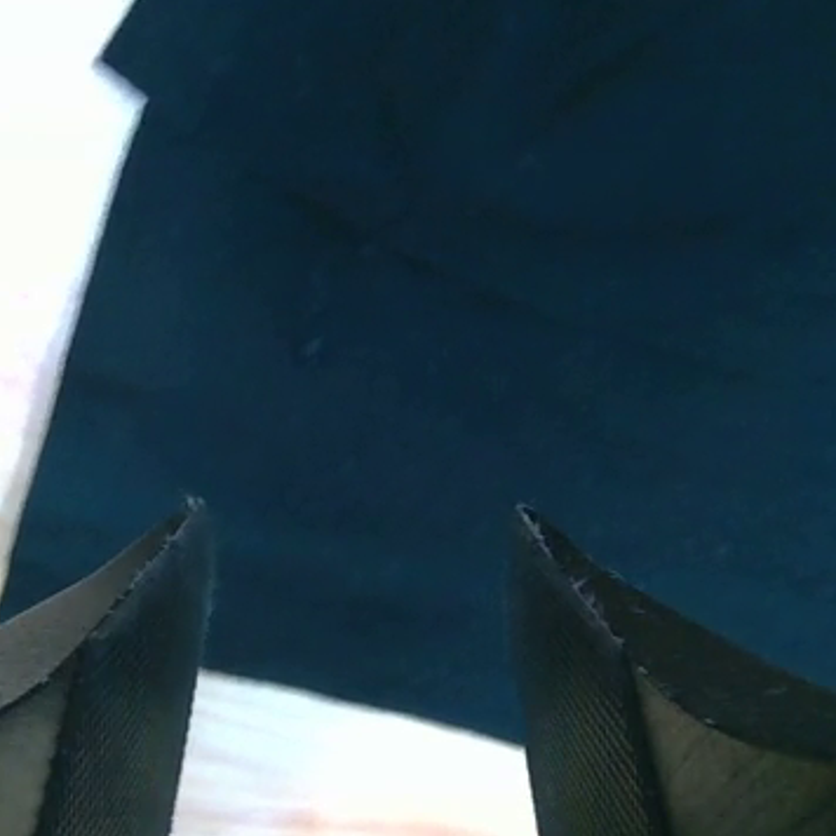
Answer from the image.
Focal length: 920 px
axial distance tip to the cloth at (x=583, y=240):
8.4 cm
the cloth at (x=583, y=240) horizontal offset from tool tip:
5.1 cm right
